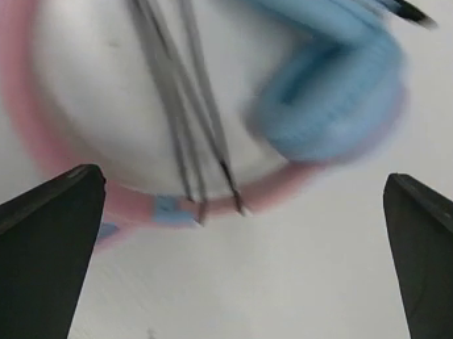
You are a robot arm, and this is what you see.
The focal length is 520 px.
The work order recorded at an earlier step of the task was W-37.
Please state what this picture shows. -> The picture shows a white, pink-rimmed round object with thin grey metal pieces and a light blue object on it, viewed between two dark gripper fingers.
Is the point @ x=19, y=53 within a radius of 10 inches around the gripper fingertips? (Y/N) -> Y
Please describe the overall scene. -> A blurry close-up shows a round white object with a pink rim resting on a pale surface. Slender grey metal pieces and a curved light blue object lie across it, and a dark-tipped item is partly visible at the top right. Two dark gripper fingers extend into view from the left and right edges.
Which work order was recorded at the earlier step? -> The recorded work order was W-37.
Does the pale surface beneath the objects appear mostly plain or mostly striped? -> Plain
